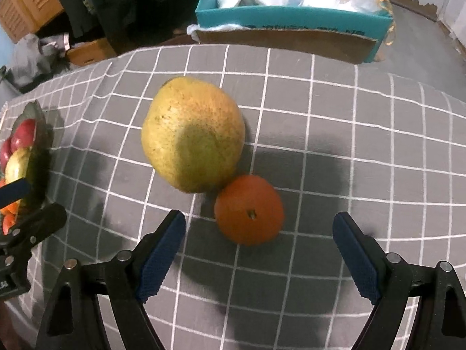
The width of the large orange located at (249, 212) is 4.1 cm.
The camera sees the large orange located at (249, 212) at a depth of 11.3 cm.
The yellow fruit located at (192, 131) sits 10.8 cm from the camera.
